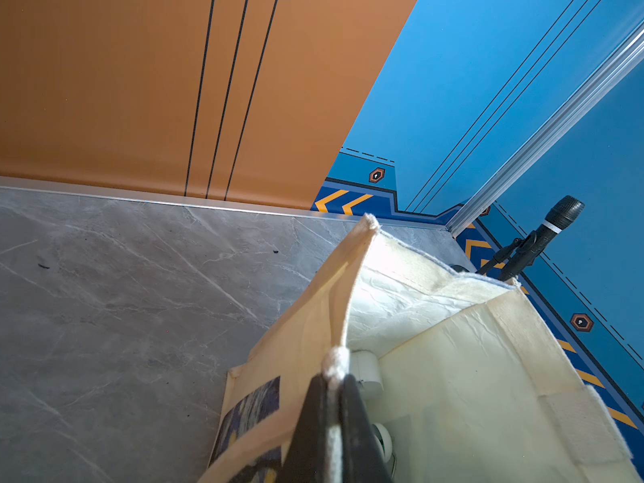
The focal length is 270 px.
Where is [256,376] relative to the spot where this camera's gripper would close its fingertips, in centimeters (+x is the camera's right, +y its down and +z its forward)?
(-5.1, 4.0, 9.9)

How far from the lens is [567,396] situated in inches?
7.56

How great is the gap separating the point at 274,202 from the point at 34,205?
1.191 feet

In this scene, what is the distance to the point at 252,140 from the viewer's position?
49.0 cm

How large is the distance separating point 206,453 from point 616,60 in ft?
3.767

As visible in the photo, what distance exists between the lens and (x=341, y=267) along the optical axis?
14.3 centimetres

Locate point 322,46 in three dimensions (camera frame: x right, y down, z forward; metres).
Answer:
(0.001, -0.280, 0.409)

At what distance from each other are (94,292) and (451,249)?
0.875 m

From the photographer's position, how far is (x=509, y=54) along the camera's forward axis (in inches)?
21.86

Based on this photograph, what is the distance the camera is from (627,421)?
70.3 centimetres

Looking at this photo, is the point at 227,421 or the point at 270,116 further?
the point at 270,116

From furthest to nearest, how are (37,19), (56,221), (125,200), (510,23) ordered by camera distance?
1. (510,23)
2. (125,200)
3. (56,221)
4. (37,19)

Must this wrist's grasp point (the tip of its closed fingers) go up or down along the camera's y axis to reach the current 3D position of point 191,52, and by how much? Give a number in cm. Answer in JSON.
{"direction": "up", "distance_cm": 28.8}

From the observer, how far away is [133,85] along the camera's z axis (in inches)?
15.07

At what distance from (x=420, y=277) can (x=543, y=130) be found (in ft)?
2.956

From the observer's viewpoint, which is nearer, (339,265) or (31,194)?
(339,265)

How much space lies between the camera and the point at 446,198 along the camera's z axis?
0.886m

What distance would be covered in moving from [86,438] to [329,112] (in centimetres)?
51.1

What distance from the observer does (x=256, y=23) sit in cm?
36.6

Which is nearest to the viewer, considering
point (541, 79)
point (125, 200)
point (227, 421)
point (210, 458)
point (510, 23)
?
point (227, 421)

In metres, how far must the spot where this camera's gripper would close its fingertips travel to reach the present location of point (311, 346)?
0.034

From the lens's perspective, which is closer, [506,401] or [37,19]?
[506,401]

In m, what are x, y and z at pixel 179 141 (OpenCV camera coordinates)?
(-0.233, -0.154, 0.457)

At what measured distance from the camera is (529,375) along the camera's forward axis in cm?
21.1

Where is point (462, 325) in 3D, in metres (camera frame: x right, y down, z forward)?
(0.130, 0.073, 0.243)

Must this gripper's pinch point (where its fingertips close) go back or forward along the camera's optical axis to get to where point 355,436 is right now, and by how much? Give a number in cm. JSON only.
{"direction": "back", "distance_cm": 2.8}

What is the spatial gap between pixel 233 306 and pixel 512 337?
34.8 cm
